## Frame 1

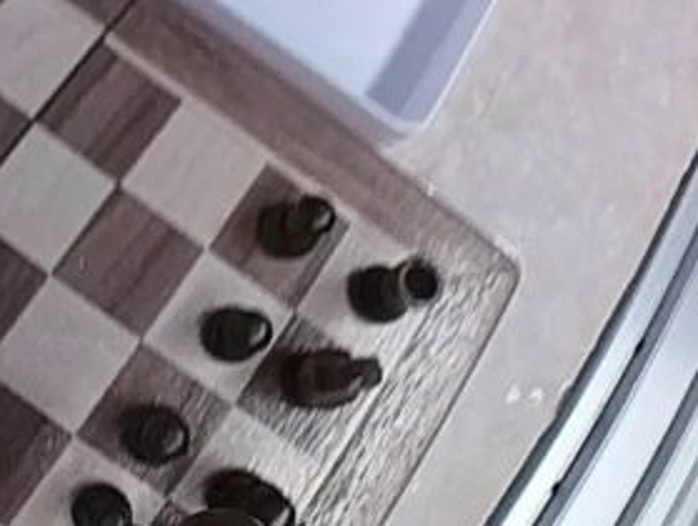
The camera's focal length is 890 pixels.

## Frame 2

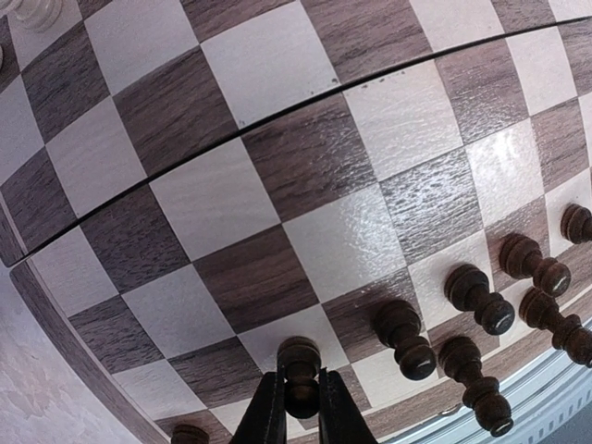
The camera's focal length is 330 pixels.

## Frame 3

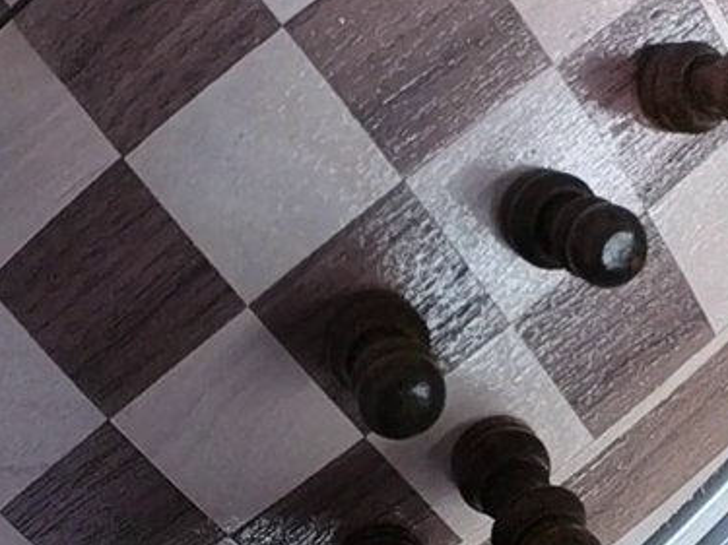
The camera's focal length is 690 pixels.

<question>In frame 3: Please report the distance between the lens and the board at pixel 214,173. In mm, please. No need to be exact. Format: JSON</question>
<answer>{"value_mm": 100}</answer>
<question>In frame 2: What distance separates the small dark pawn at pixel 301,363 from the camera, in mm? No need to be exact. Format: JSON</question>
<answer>{"value_mm": 95}</answer>
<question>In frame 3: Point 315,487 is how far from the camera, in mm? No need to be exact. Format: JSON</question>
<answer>{"value_mm": 113}</answer>
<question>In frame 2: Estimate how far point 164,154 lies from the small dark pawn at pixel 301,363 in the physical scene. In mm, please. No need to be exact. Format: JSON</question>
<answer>{"value_mm": 75}</answer>
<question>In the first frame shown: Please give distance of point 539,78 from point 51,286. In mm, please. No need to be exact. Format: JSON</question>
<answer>{"value_mm": 190}</answer>
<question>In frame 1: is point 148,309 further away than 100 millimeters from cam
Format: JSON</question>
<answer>{"value": true}</answer>
